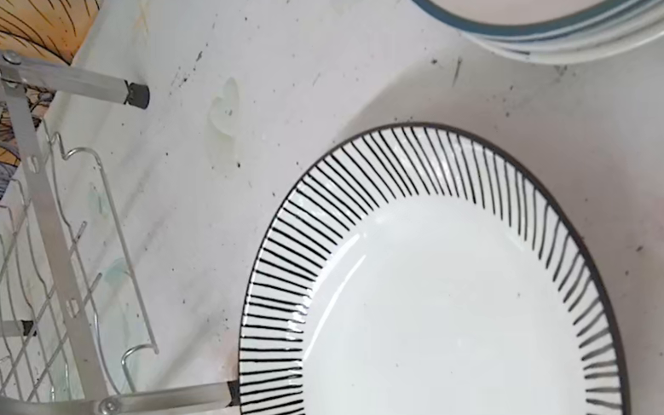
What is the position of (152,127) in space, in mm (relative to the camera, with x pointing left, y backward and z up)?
(127, -473, 49)

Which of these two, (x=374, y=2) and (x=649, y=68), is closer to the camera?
(x=649, y=68)

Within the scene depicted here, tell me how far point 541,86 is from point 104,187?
391mm

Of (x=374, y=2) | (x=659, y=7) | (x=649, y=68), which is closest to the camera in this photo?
(x=659, y=7)

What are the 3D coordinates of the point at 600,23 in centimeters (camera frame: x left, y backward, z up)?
(-8.4, -17.9, 5.2)

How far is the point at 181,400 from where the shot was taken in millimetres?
338

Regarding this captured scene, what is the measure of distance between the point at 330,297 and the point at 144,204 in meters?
0.24

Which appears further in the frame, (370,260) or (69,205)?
(69,205)

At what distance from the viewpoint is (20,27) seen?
23.36 inches

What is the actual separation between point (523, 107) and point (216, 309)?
0.798 ft

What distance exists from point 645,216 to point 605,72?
0.05 metres

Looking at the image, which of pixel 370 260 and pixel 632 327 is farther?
pixel 370 260

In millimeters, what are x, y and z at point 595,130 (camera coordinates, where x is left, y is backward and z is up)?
(-98, -208, 26)

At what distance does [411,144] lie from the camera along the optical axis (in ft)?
0.76

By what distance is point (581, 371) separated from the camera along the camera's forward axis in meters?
0.19

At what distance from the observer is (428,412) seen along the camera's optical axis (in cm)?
24.3

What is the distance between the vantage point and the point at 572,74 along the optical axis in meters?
0.22

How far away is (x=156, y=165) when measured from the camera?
1.524 feet

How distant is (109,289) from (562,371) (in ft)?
1.36

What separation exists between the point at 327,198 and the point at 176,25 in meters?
0.23

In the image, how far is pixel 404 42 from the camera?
286 mm

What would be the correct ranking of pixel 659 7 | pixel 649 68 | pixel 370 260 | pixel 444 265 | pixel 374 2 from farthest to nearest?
pixel 374 2, pixel 370 260, pixel 444 265, pixel 649 68, pixel 659 7

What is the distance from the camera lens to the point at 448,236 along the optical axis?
0.24m
